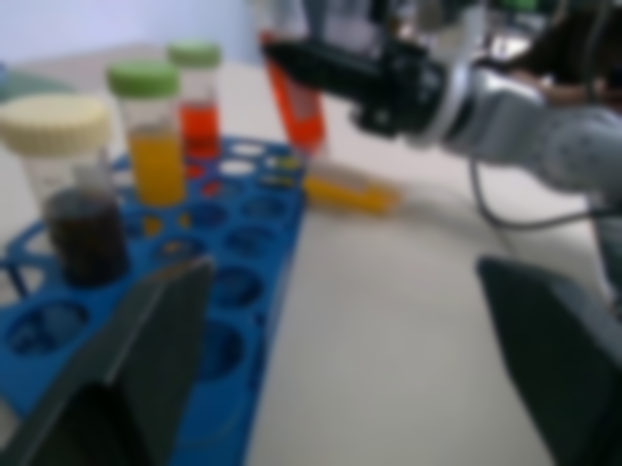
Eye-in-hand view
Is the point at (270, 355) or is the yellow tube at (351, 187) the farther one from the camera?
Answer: the yellow tube at (351, 187)
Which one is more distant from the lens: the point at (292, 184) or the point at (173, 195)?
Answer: the point at (292, 184)
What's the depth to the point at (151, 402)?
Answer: about 6.6 cm
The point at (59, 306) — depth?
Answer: about 16.4 cm
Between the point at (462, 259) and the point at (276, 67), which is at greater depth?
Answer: the point at (462, 259)
